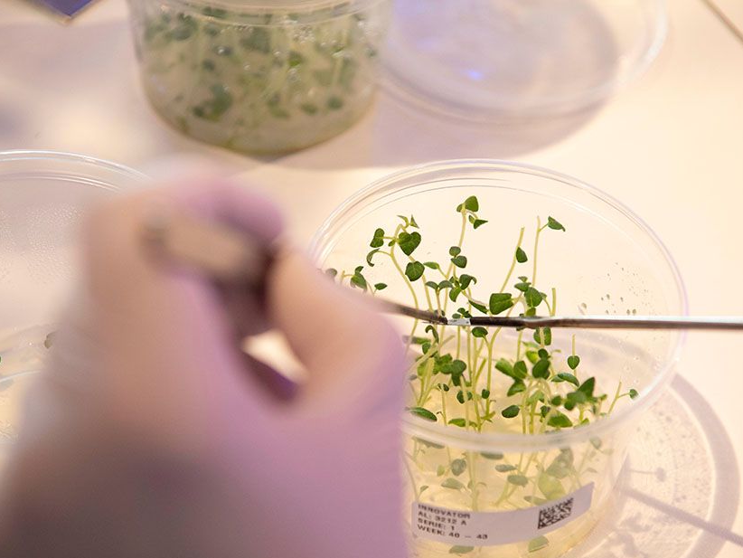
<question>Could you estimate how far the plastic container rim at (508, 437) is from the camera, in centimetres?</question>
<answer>The depth is 44.0 cm.</answer>
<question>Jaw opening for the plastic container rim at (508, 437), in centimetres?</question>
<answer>The plastic container rim at (508, 437): about 9.8 cm.</answer>
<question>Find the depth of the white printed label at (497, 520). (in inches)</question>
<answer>Roughly 18.2 in.</answer>
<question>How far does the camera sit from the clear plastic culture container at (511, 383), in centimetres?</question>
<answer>52.8 cm.</answer>
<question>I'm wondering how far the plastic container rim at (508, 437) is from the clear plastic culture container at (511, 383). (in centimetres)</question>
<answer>Around 8.9 cm.</answer>
